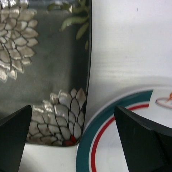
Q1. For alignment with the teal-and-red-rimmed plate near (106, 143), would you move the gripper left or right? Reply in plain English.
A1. Horizontally, the teal-and-red-rimmed plate near (106, 143) is offset from the gripper to the right.

